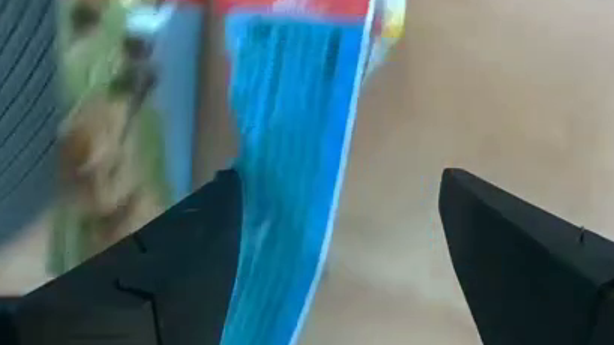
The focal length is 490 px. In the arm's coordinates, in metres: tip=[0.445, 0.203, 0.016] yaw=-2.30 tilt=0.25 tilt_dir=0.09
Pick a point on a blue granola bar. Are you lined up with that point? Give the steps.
Blue granola bar: at (285, 131)
Going straight down, the gripper lands at: (361, 168)
Error right in the image ≈ -0.014 m
Error up in the image ≈ 0.014 m
Image right, in the arm's axes = (cos(yaw), sin(yaw)) = (cos(-2.30), sin(-2.30)) = (-0.666, -0.746)
Image up, in the arm's axes = (-sin(yaw), cos(yaw)) = (0.746, -0.666)
Move = error right × image right + error up × image up = -0.014 × (-0.666, -0.746) + 0.014 × (0.746, -0.666) = (0.020, 0.001) m
New position = tip + move = (0.445, 0.203) + (0.020, 0.001) = (0.465, 0.204) m
Length of the move = √(0.020² + 0.001²) = 0.02002 m
Lined up (within 0.02 m)? 0.02002 ≥ 0.02, so no
